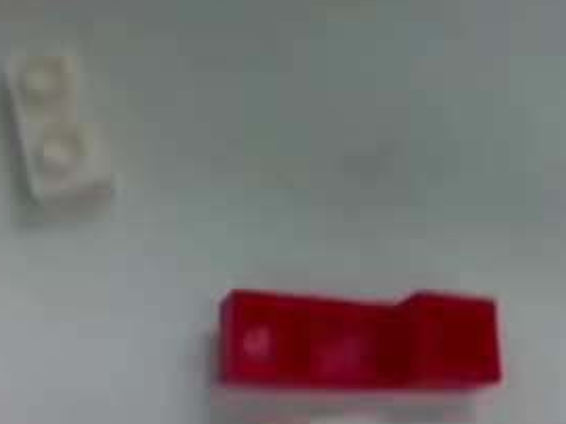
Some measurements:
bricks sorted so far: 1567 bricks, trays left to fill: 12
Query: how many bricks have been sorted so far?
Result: 1567 bricks have been sorted so far.
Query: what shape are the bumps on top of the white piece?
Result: round
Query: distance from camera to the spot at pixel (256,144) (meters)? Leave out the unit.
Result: 0.252
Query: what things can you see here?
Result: a white brick with two round studs and a long red block piece on a pale grey surface.
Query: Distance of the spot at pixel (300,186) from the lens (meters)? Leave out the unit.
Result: 0.248
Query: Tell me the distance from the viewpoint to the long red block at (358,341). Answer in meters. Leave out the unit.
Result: 0.230
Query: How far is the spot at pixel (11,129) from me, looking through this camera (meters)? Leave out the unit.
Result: 0.251
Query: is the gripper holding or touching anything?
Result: nothing that can be seen
